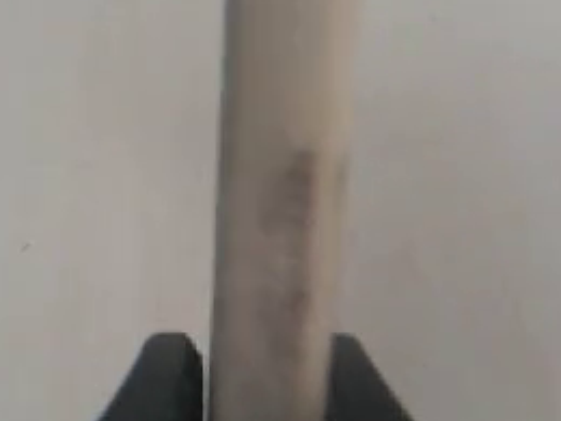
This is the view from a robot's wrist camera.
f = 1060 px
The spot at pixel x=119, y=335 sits 28.2 cm from the camera.
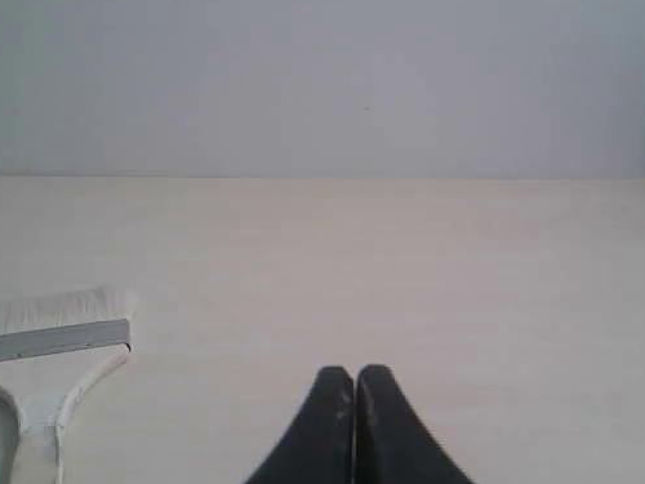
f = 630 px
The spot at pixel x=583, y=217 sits 63.8 cm from the camera.
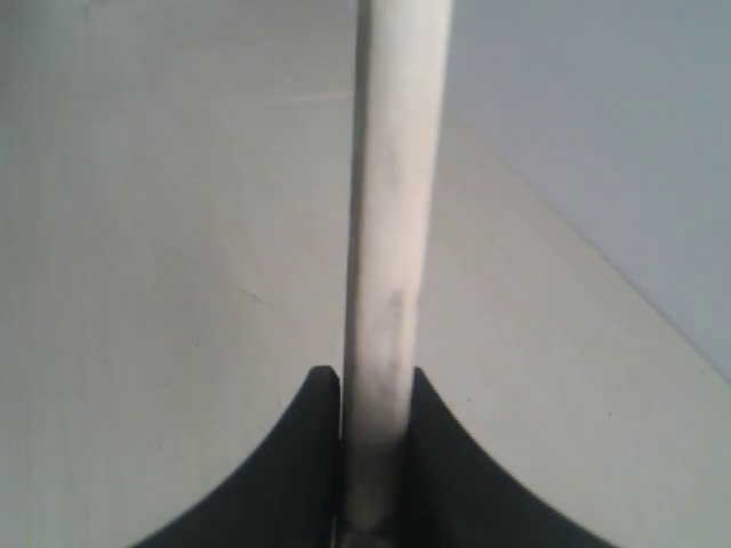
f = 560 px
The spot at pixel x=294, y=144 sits 70.2 cm from the camera.
